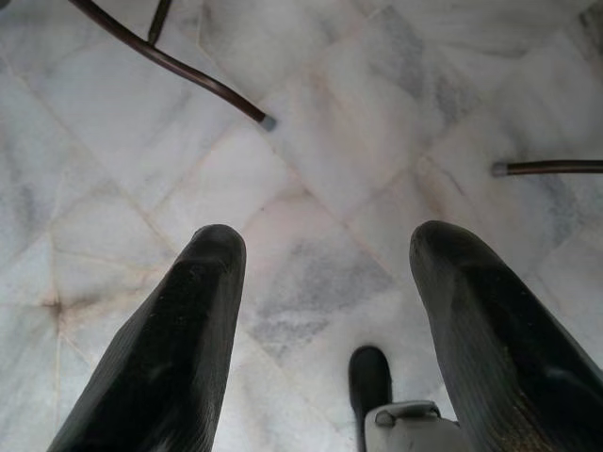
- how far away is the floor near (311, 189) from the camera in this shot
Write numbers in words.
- Seventy centimetres
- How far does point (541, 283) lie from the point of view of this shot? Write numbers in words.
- Sixty-seven centimetres
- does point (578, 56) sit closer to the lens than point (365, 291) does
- Nope
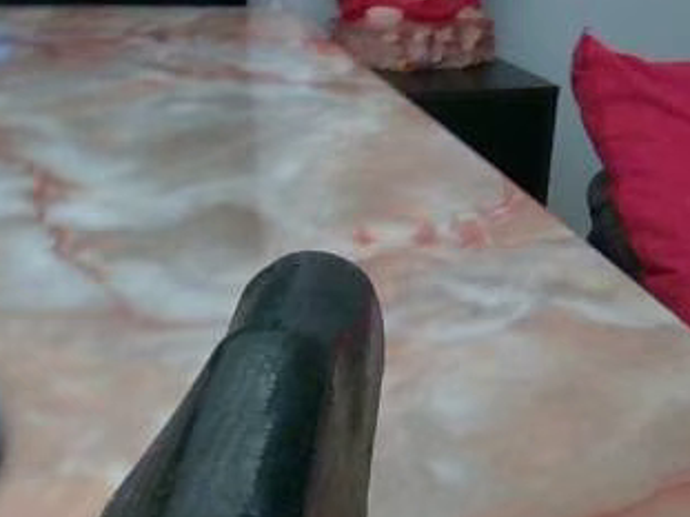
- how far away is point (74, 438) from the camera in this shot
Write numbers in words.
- Twenty-two centimetres
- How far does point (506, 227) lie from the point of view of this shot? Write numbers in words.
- Thirty-five centimetres
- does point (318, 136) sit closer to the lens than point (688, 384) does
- Nope
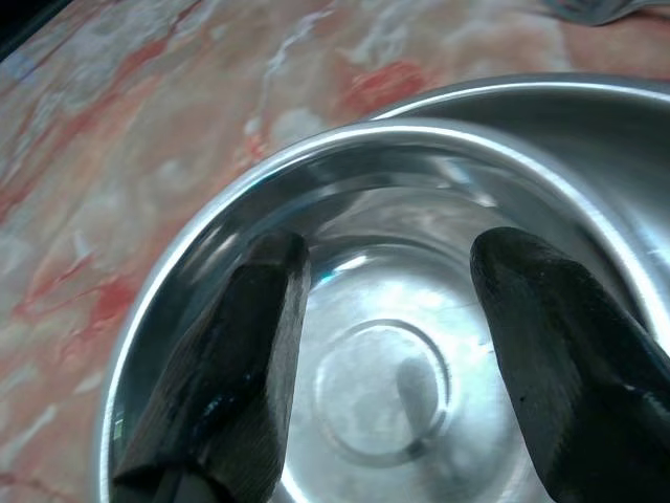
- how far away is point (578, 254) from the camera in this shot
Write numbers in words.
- Ten centimetres
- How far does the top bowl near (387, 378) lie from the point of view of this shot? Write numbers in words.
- Fourteen centimetres
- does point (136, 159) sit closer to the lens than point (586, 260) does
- Nope
